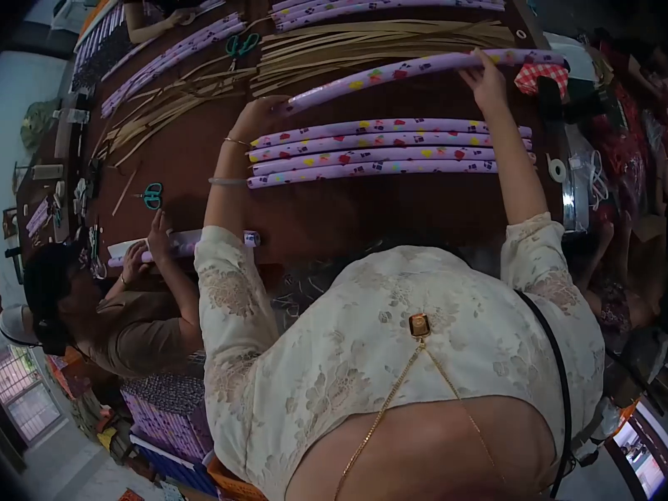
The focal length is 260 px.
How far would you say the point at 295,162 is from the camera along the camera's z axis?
1.824 feet

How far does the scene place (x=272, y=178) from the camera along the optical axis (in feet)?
1.85

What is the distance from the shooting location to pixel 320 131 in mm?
536

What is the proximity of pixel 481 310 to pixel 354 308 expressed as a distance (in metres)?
0.12

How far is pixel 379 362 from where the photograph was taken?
0.633ft

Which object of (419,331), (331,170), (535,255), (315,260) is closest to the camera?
(419,331)

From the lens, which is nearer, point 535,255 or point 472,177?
point 535,255

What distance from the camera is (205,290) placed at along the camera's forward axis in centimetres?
30.6

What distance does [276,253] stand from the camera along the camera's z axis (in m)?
0.63

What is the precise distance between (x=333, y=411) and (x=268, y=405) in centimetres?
5.8

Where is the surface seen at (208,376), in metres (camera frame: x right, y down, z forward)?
(-0.130, 0.129, 0.218)

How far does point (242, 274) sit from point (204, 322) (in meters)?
0.09

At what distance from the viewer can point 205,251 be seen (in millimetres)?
332

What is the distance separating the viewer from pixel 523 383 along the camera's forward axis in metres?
0.13

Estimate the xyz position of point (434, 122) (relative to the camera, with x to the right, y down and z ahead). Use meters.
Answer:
(0.225, -0.292, 0.496)

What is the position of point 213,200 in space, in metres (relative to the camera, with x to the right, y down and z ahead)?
(-0.190, -0.079, 0.367)

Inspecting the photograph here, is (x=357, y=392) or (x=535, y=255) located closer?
(x=357, y=392)

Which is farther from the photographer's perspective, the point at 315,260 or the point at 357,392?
the point at 315,260

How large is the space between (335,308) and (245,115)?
353 millimetres

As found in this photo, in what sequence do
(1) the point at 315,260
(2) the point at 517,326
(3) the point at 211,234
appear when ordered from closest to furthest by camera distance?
1. (2) the point at 517,326
2. (3) the point at 211,234
3. (1) the point at 315,260

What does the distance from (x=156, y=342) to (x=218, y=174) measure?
433mm

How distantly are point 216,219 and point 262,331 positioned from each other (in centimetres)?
18.9

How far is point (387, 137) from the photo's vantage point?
1.704ft
